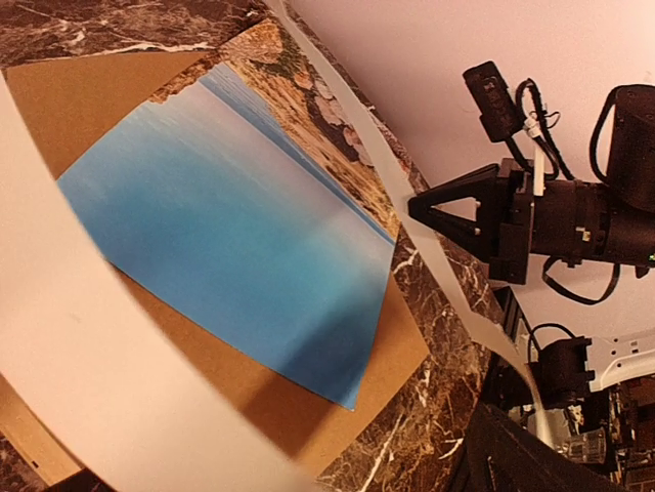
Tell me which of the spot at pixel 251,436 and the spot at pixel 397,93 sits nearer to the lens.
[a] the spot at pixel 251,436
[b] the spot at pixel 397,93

[a] the spot at pixel 251,436

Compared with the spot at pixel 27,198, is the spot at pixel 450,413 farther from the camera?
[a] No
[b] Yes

[b] Yes

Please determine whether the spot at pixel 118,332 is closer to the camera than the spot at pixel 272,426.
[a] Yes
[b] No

[a] Yes

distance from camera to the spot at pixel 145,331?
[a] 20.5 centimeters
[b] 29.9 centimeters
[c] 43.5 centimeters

[a] 20.5 centimeters

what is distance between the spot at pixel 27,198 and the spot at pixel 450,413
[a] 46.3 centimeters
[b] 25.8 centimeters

[a] 46.3 centimeters

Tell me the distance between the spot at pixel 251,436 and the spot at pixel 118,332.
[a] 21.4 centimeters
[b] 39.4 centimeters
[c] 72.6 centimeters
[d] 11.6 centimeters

[d] 11.6 centimeters

